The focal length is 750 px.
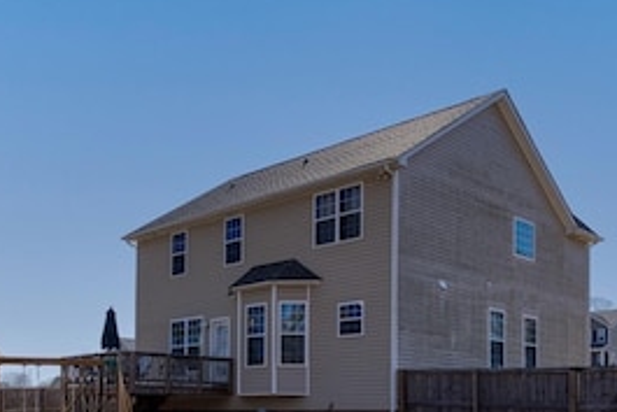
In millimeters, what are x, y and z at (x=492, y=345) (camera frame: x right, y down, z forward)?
(5009, 3810, 19735)

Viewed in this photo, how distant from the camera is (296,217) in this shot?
2013 centimetres

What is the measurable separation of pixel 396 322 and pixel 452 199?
151 inches

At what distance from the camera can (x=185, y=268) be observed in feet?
76.0

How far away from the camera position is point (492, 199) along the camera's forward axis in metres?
20.3

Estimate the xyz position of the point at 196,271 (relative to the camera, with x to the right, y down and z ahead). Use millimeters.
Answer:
(-3350, 2042, 22728)

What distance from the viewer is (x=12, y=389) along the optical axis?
2423 cm

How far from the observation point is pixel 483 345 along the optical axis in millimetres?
19381

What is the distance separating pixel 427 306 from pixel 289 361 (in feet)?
12.9

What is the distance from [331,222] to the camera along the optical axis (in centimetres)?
1915

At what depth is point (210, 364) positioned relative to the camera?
2011cm

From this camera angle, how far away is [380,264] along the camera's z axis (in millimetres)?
17617

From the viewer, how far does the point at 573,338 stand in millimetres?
22514

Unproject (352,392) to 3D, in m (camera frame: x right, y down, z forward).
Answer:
(1.09, 4.53, 17.63)
